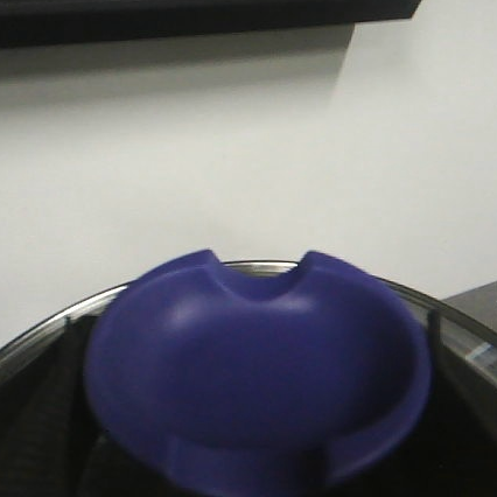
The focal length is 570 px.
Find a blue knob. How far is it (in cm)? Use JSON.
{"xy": [249, 386], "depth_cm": 9.8}
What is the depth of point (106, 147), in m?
0.404
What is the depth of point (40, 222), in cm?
39.7
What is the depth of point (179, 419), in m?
0.092
